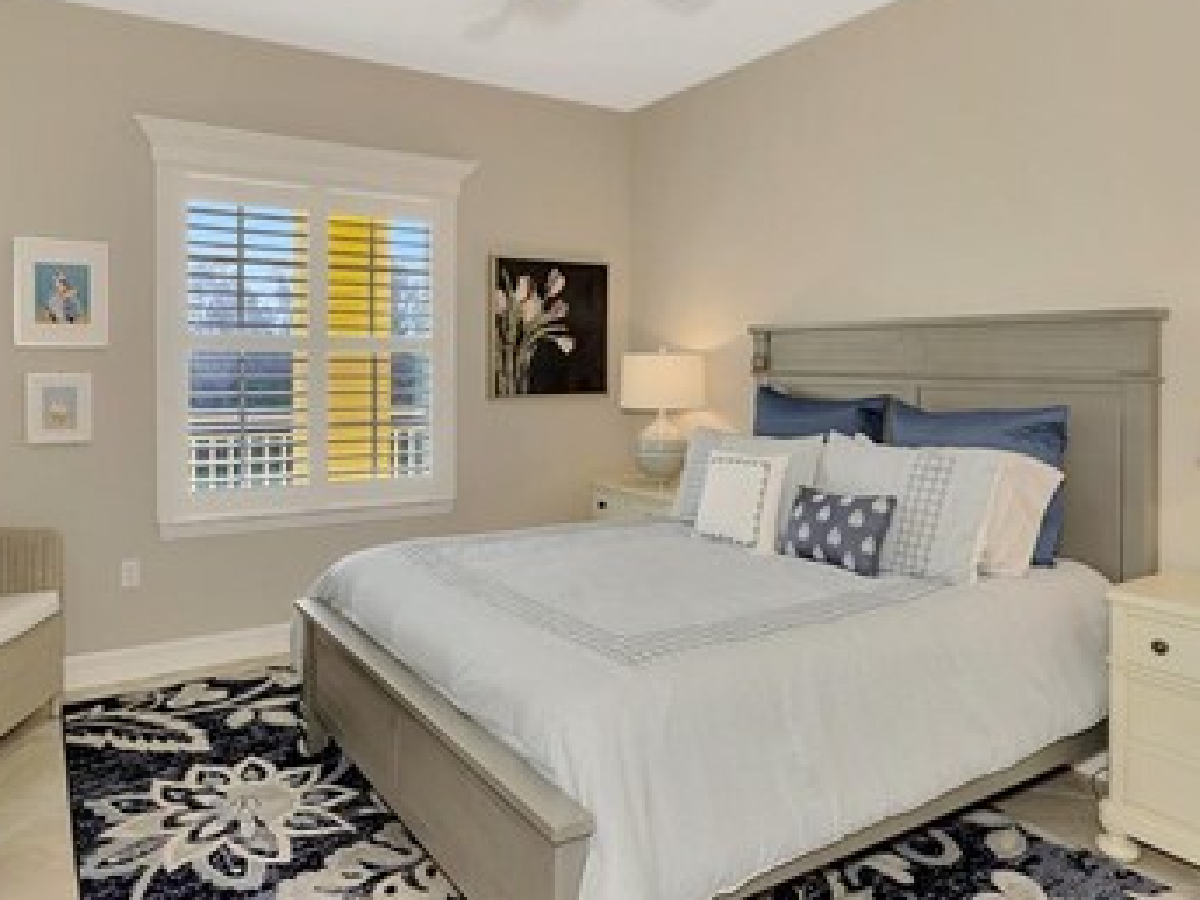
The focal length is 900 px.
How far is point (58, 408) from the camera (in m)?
3.58
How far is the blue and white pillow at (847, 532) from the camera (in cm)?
277.9
